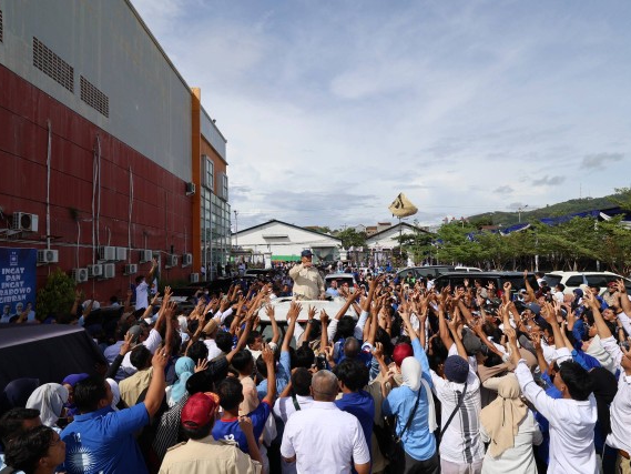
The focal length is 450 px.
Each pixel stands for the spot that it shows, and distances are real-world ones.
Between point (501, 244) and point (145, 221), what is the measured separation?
82.7ft

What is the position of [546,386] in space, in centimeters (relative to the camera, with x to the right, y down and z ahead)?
(209, 136, 405)

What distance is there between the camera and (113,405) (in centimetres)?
336

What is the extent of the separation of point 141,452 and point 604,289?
47.3 ft

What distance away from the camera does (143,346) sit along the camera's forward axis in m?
3.97

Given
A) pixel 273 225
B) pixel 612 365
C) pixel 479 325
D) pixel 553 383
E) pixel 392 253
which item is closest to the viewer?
pixel 553 383

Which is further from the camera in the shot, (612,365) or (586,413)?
(612,365)

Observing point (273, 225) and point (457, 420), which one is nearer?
point (457, 420)

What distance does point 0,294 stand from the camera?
9.52 m

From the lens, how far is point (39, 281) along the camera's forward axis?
36.2ft

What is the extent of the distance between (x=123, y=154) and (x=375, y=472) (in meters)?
15.8

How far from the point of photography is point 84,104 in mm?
13653

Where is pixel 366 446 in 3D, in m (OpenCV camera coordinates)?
(0.32, 1.33, 2.85)

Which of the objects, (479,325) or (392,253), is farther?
(392,253)

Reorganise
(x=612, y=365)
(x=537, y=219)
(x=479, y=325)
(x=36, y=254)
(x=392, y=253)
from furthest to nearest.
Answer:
(x=392, y=253) → (x=537, y=219) → (x=36, y=254) → (x=479, y=325) → (x=612, y=365)

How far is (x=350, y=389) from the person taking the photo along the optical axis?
3.25 m

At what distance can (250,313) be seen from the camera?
547cm

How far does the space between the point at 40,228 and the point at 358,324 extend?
9.38 meters

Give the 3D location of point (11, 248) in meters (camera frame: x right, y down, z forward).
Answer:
(-6.65, 0.24, 9.96)

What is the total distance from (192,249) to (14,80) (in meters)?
16.9

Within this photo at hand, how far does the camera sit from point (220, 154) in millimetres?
33055

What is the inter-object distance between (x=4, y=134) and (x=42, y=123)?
62.4 inches

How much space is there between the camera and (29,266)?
10498 millimetres
